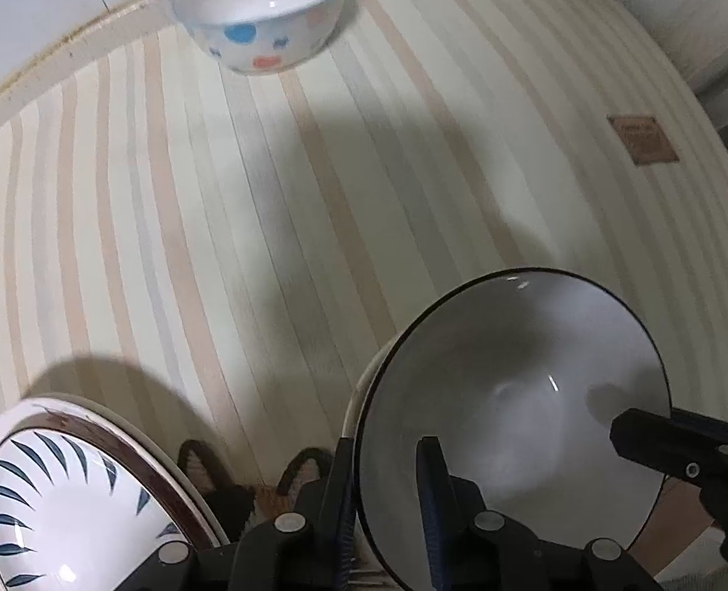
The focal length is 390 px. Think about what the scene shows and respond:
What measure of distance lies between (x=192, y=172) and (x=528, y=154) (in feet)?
0.707

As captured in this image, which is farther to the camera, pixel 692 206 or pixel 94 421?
pixel 692 206

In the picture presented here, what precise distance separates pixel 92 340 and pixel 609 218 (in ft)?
1.119

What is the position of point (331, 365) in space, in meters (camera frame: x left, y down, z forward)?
(0.017, 0.035, 0.190)

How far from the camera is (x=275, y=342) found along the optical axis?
19.2 centimetres

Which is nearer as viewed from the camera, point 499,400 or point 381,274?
point 499,400

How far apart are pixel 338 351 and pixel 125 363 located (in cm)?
12.4

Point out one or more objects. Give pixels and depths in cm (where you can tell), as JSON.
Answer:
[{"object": "brown label", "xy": [642, 140], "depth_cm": 24.5}, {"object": "wall", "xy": [6, 15]}]

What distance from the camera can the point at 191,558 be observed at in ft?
0.175

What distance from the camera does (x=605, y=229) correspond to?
0.718 ft

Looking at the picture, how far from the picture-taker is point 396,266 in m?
0.204

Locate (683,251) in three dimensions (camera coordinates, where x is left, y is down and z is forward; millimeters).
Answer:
(-246, -44, 221)

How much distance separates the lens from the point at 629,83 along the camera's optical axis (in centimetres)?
26.4

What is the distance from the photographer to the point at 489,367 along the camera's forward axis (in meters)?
0.143

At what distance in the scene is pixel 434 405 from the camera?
0.466ft

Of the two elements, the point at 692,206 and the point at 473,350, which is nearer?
the point at 473,350

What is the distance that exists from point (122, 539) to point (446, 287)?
0.240 metres

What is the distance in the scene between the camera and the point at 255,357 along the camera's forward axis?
189 mm
